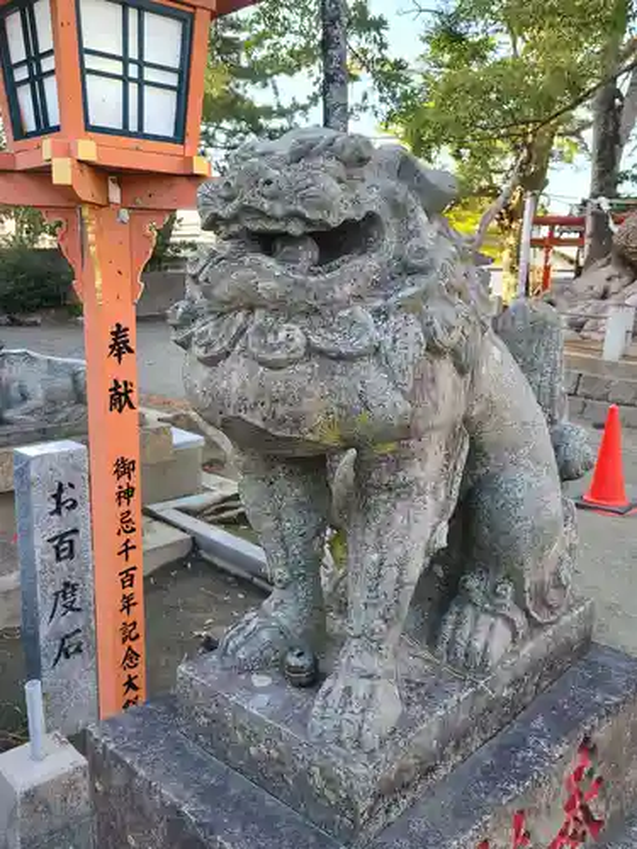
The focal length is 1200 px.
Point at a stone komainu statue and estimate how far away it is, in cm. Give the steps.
Position in the image: (386, 389)
Edges: (294, 134), (447, 659)
Apparent size = √((447 − 294)² + (659 − 134)²) = 547 px
Actual size ≈ 80.0 cm
Depth = focal length × actual size ÷ apparent size = 1200 × 80.0 ÷ 547 = 175.5 cm
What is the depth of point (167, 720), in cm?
203.8
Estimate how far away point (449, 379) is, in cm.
174.3
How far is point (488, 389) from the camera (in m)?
1.89
